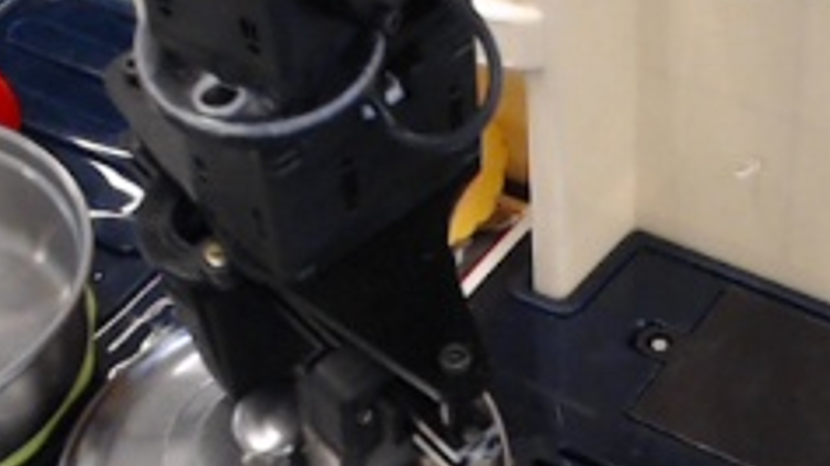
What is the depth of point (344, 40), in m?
0.34
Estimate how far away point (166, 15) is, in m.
0.34
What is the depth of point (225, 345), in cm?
43.3
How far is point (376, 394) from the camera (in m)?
0.38
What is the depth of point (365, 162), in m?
0.37
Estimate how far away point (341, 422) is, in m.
0.39
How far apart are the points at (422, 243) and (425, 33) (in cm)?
4.2
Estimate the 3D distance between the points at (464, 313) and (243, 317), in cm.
7.7
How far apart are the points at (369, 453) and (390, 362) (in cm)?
2.8
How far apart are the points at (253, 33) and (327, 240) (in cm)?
5.4
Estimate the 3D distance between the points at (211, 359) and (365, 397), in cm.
6.6
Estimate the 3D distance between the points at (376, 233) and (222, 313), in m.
0.06
